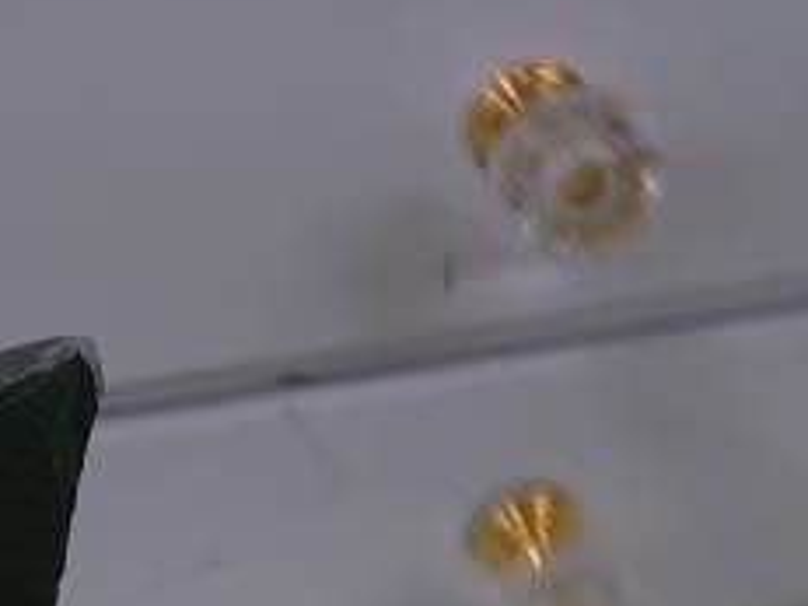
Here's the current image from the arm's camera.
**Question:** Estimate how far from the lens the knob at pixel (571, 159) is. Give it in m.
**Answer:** 0.148 m

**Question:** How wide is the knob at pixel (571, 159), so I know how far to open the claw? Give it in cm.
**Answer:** 1.7 cm

